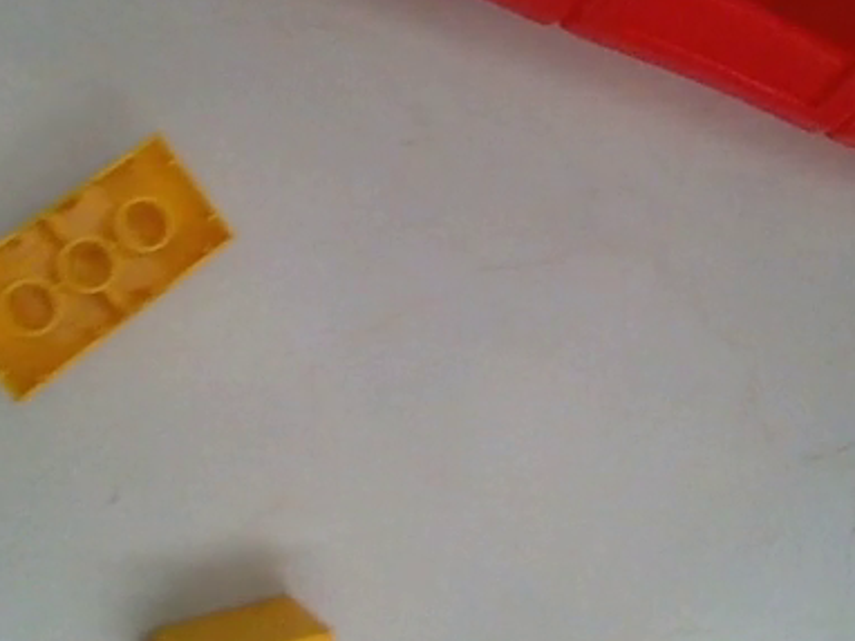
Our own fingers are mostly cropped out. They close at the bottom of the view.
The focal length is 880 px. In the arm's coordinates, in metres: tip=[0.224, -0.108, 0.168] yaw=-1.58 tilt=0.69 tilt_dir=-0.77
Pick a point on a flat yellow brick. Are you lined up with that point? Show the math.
Flat yellow brick: pixel (83, 267)
Where the gripper would land if lowered vertically: (126, 465)
Gap right in the image ≈ -0.013 m
Gap up in the image ≈ 0.049 m
Image right, in the arm's axes = (cos(yaw), sin(yaw)) = (cos(-1.58), sin(-1.58)) = (-0.009, -1.000)
Image up, in the arm's axes = (-sin(yaw), cos(yaw)) = (1.000, -0.009)
Move = gap right × image right + gap up × image up = -0.013 × (-0.009, -1.000) + 0.049 × (1.000, -0.009) = (0.049, 0.013) m
Target = tip + move = (0.224, -0.108) + (0.049, 0.013) = (0.273, -0.095) m
Length of the move = √(0.049² + 0.013²) = 0.051 m
Lined up (within 0.02 m)? 0.051 ≥ 0.02, so no
